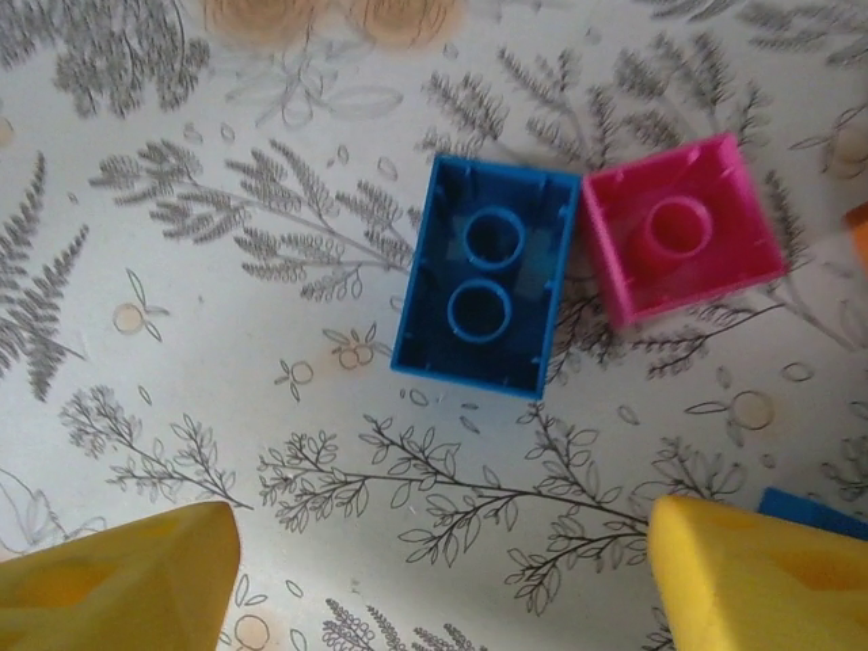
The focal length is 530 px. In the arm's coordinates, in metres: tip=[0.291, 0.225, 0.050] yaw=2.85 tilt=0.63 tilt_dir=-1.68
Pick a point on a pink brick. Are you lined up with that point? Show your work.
Pink brick: at (681, 231)
Going straight down, the gripper lands at: (461, 499)
Error right in the image ~ 0.051 m
Error up in the image ~ 0.057 m
Image right, in the arm's axes = (cos(yaw), sin(yaw)) = (cos(2.85), sin(2.85)) = (-0.958, 0.287)
Image up, in the arm's axes = (-sin(yaw), cos(yaw)) = (-0.287, -0.958)
Move = error right * image right + error up * image up = 0.051 * (-0.958, 0.287) + 0.057 * (-0.287, -0.958) = (-0.065, -0.040) m
Goal = tip + move = (0.291, 0.225) + (-0.065, -0.040) = (0.226, 0.185) m
Distance to move = sqrt((-0.065)**2 + (-0.040)**2) = 0.076 m
Lined up (within 0.02 m)? 0.076 >= 0.02, so no
